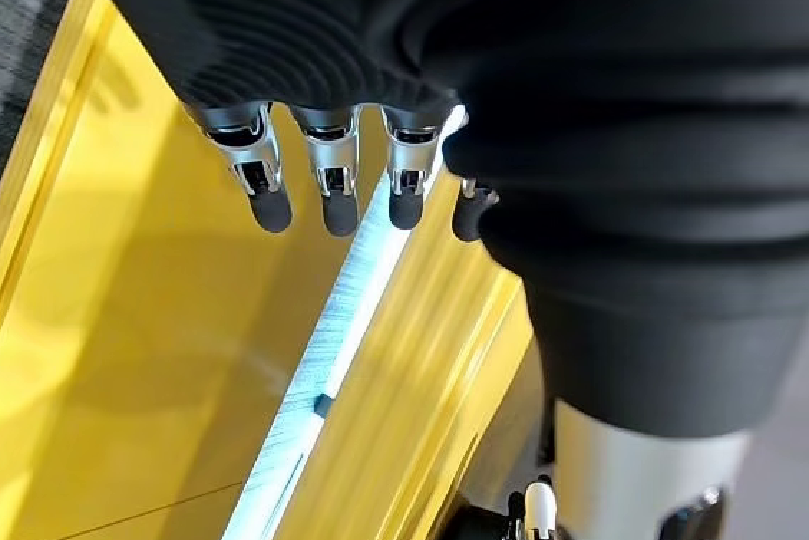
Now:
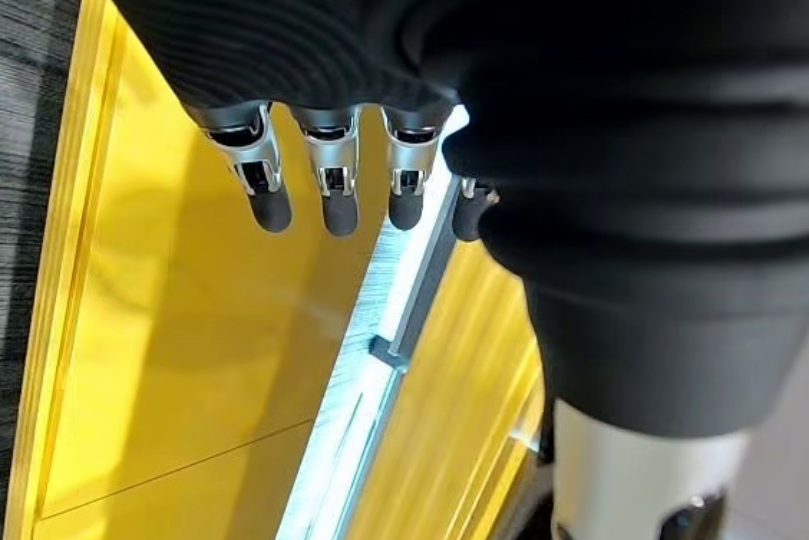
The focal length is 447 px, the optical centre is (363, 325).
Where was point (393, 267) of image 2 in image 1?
[345, 325]
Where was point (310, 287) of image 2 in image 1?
[253, 343]
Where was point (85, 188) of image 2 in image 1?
[23, 225]
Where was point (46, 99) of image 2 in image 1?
[0, 134]
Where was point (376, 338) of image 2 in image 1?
[322, 396]
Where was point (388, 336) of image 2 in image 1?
[332, 395]
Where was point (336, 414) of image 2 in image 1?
[271, 477]
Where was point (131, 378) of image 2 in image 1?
[42, 426]
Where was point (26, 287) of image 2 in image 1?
out of view
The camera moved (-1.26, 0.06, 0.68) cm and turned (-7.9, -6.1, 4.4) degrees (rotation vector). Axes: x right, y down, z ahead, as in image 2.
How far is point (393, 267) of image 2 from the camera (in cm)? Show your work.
Same point in image 1: (345, 325)
Lens distortion: small
Corrected for the turn = (345, 325) rotated by (7.9, 6.1, -4.4) degrees = (390, 262)
Parallax in y = 262 - 267 = -5 px, too small to triangulate
Depth by eye ≈ 101.6 cm
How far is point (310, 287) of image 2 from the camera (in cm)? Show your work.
Same point in image 1: (253, 343)
Lens distortion: small
Corrected for the turn = (253, 343) rotated by (7.9, 6.1, -4.4) degrees = (301, 288)
Parallax in x = 301 - 310 = -9 px, too small to triangulate
Depth by eye ≈ 60.8 cm
